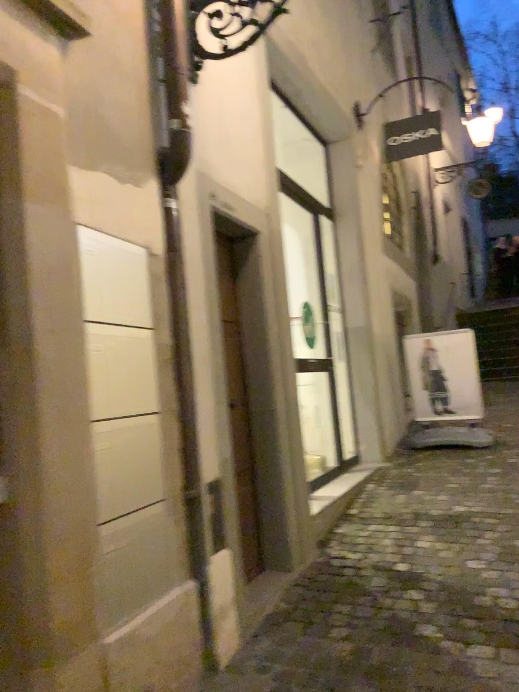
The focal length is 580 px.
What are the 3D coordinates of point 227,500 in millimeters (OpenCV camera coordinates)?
(-136, 704, 2506)

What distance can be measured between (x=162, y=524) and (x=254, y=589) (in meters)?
1.04

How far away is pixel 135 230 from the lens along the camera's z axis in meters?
2.12

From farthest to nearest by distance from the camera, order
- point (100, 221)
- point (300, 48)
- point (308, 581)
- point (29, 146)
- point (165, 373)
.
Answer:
point (300, 48) > point (308, 581) > point (165, 373) > point (100, 221) > point (29, 146)

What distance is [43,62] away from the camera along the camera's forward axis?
1742mm

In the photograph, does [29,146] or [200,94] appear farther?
[200,94]

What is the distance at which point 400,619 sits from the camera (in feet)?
8.28

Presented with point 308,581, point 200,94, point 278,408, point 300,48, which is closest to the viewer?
point 200,94

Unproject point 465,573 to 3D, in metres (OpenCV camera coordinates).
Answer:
(1.04, 1.18, 2.90)

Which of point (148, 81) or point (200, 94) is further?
point (200, 94)

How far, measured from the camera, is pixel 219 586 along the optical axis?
232 centimetres

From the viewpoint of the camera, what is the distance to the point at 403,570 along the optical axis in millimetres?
2992

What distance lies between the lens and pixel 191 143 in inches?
101

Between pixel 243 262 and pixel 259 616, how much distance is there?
1843 millimetres

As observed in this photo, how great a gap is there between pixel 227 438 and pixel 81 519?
40.1 inches

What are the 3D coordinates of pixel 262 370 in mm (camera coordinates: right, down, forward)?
(23, 184, 3324)

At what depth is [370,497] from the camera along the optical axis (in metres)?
4.23

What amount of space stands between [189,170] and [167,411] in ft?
3.46

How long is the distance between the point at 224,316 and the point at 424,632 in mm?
1650

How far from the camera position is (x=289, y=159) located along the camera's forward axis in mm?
4785

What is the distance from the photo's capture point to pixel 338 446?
489cm

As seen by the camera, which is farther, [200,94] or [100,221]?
[200,94]

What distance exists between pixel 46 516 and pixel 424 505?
2.99 m
